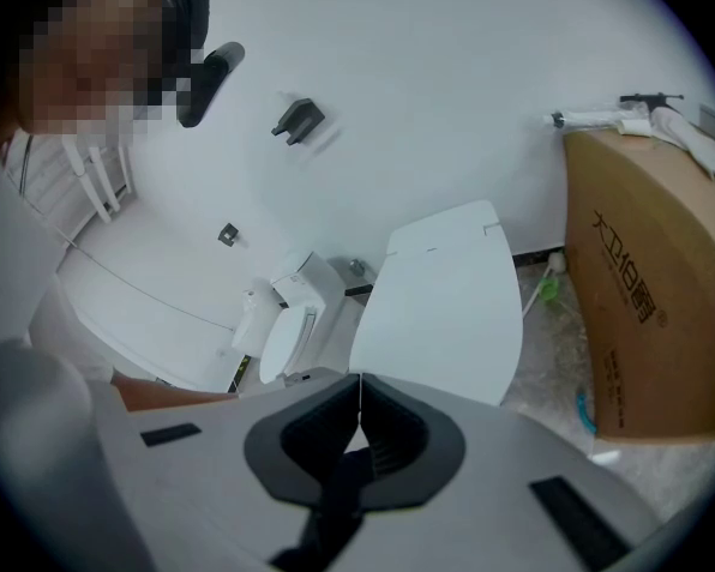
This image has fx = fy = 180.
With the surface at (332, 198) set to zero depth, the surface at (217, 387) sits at 97.9 cm.
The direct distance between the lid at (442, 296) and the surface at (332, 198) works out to 68.1 cm.
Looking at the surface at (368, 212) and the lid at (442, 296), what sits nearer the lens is the lid at (442, 296).
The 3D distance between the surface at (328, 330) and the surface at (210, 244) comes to 164.6 cm.
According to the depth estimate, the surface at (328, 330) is 99.9 cm from the camera.
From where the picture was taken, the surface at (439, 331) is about 39.4 cm away.
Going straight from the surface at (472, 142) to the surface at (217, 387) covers 311.9 cm.
